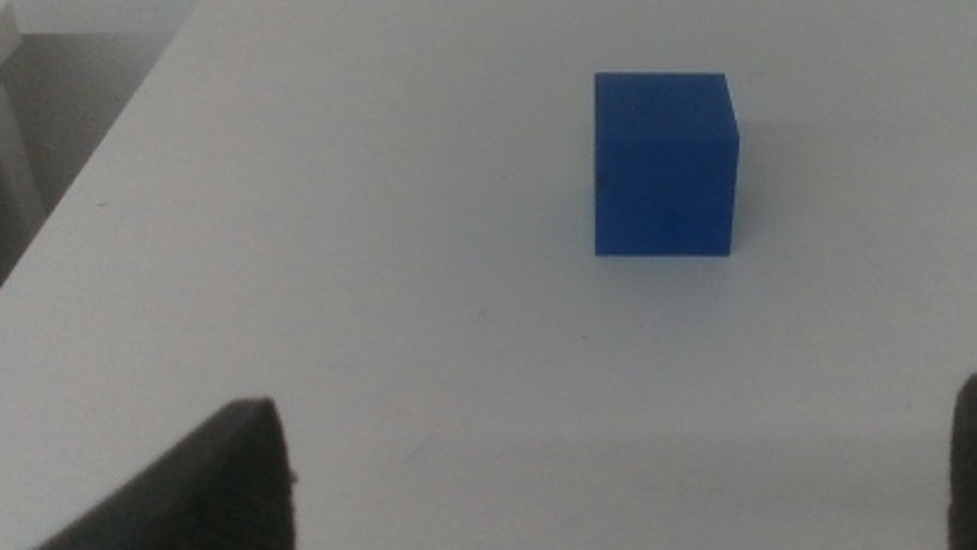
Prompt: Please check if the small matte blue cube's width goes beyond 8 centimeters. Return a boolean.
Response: false

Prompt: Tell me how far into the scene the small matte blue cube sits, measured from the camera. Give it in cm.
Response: 37.1 centimeters

